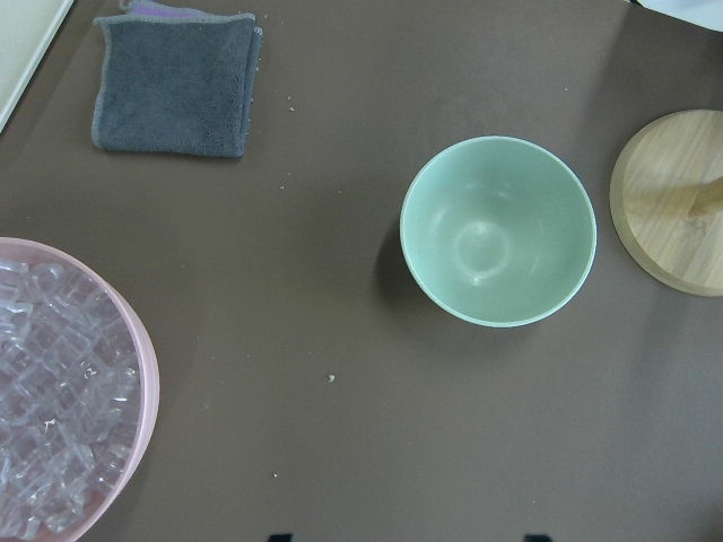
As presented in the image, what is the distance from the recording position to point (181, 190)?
0.424 m

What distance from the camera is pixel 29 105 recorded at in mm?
437

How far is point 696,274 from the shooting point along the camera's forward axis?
0.397 metres

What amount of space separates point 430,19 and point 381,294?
23.9cm

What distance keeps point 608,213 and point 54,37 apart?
1.594ft

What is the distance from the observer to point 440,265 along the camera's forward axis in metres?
0.392

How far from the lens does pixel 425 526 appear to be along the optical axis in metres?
0.382

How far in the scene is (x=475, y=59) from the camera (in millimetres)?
438

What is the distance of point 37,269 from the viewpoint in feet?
1.137

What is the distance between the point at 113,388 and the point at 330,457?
16.0 centimetres

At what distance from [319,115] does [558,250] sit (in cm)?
21.8

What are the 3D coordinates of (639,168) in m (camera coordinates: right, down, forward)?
(0.218, -0.079, 0.410)

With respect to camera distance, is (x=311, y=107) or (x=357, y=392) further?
(x=311, y=107)

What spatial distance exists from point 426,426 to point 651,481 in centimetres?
17.0

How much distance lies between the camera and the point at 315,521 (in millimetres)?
384

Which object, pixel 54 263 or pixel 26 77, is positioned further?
pixel 26 77

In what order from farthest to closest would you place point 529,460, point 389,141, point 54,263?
point 389,141, point 529,460, point 54,263

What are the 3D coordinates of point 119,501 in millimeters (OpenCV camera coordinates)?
(-181, 173, 388)

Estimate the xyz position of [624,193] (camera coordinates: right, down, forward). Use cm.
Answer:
(20.4, -5.9, 40.8)

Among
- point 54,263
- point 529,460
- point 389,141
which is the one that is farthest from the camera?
point 389,141

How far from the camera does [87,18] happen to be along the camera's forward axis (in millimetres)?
449

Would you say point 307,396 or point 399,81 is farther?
point 399,81

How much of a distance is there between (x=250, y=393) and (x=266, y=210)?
0.473 feet
